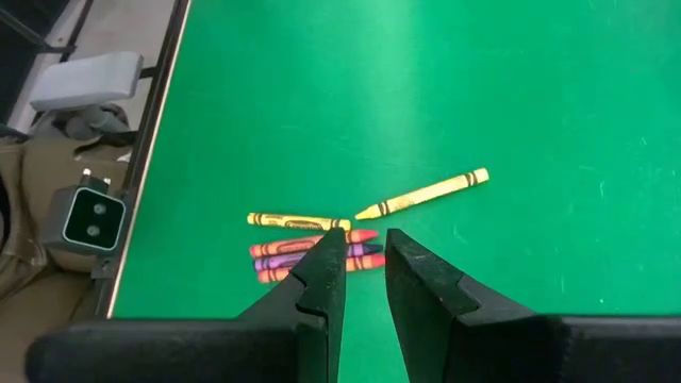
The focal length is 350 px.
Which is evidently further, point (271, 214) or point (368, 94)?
point (368, 94)

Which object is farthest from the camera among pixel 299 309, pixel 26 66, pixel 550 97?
pixel 26 66

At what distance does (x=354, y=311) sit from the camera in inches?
8.68

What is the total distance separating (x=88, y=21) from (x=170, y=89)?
2.305 meters

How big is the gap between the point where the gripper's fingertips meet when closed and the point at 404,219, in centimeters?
13.1

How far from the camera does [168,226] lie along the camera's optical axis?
0.287 metres

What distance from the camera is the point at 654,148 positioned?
210 millimetres

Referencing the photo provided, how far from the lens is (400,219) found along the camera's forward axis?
236 mm

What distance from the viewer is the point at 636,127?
0.715 feet

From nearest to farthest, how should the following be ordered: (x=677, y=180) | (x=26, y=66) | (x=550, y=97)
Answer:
(x=677, y=180), (x=550, y=97), (x=26, y=66)

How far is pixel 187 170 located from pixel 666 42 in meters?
0.373

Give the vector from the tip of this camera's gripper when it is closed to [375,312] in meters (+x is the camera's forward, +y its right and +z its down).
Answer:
(0.108, 0.013, 0.059)

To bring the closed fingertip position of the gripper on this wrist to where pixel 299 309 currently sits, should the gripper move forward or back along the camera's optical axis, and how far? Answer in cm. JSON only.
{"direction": "back", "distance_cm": 4.9}

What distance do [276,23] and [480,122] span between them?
0.751 feet

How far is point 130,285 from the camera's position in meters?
0.275

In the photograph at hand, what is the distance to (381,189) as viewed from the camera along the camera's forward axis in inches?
9.77

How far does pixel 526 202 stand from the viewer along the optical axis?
21.8 centimetres

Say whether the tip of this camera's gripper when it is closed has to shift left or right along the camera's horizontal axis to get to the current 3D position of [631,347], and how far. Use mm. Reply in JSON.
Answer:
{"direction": "right", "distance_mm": 20}

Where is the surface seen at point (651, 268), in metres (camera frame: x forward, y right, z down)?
(0.187, 0.172, 0.043)

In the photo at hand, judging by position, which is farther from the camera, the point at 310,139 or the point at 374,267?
the point at 310,139

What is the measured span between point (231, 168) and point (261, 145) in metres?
0.032

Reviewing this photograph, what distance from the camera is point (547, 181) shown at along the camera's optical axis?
8.65 inches

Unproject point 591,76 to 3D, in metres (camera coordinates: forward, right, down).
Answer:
(0.239, 0.177, -0.079)

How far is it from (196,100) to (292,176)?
0.143 metres

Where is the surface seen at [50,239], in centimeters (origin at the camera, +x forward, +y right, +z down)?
(24.5, -20.5, 3.6)

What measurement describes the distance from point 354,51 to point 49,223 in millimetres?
276

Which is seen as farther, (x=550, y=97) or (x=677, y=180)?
(x=550, y=97)
